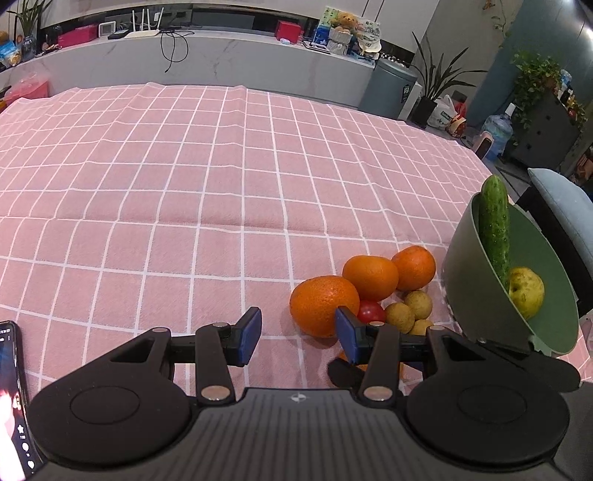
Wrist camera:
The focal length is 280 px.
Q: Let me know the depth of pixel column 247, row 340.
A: Around 0.11 metres.
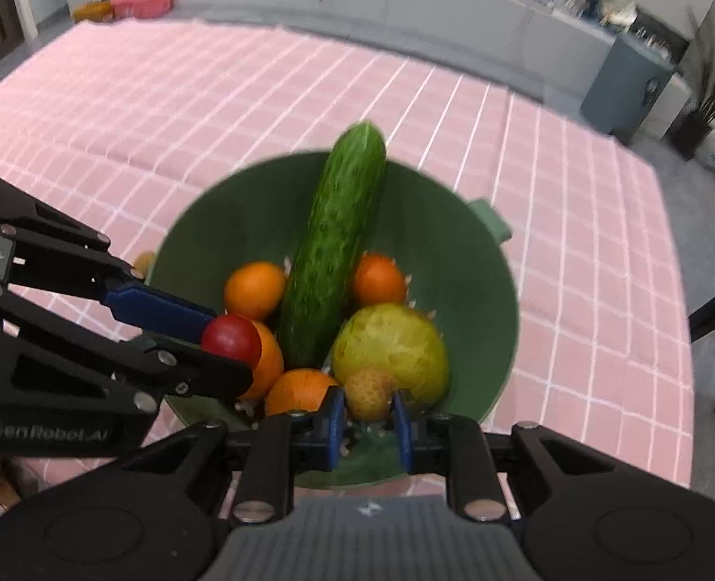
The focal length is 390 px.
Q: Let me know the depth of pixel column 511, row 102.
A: Around 0.44 metres.
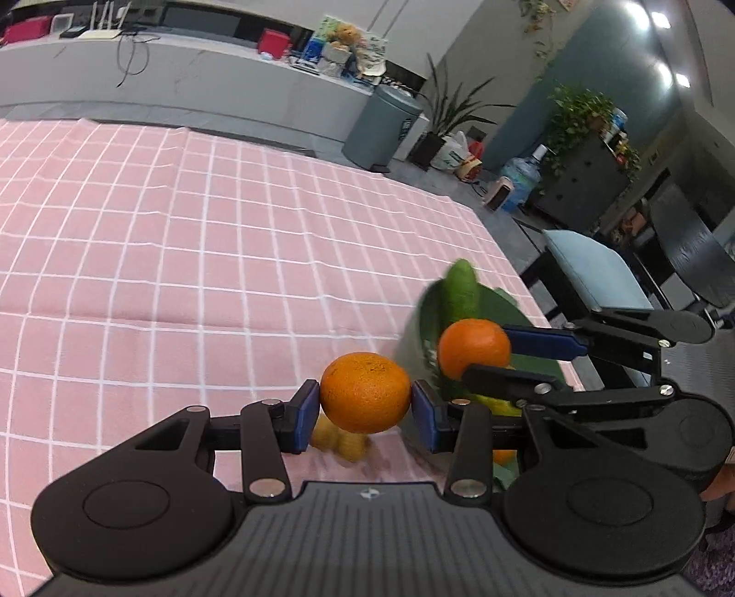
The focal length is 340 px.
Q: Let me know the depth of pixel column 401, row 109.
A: Around 1.33 metres.
